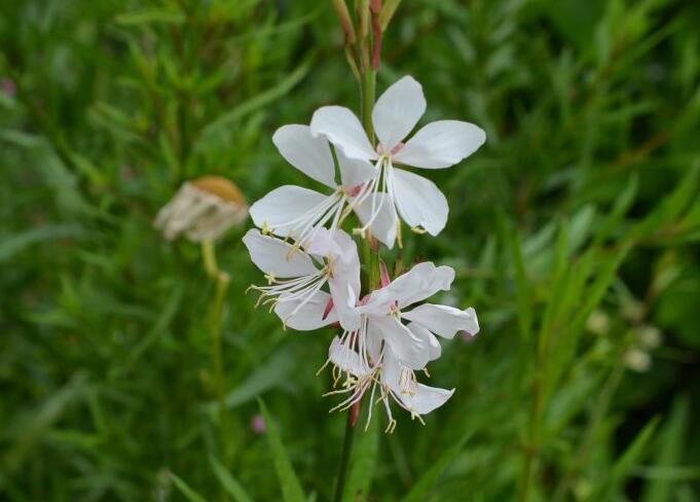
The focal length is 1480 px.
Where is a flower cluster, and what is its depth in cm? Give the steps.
Location: (333, 252)
Endpoints: (348, 110), (370, 416)
Span in pixels = √((370 - 348)² + (416 - 110)²) = 307 px
Real span ≈ 7.4 cm
Distance from the camera = focal length · real span / span in pixels = 1480 · 7.4 / 307 = 35.7 cm
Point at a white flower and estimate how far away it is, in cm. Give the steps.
Location: (392, 152)
Endpoints: (342, 107), (445, 222)
Span in pixels = √((445 - 342)² + (222 - 107)²) = 154 px
Real span ≈ 3.7 cm
Distance from the camera = focal length · real span / span in pixels = 1480 · 3.7 / 154 = 35.6 cm
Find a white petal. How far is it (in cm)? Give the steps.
Location: (345, 281)
Endpoints: (343, 231), (348, 330)
Span in pixels = √((348 - 343)² + (330 - 231)²) = 99 px
Real span ≈ 2.3 cm
Distance from the camera = focal length · real span / span in pixels = 1480 · 2.3 / 99 = 34.4 cm
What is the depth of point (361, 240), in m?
0.360
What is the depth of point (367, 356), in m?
0.379
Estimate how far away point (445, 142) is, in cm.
35.5
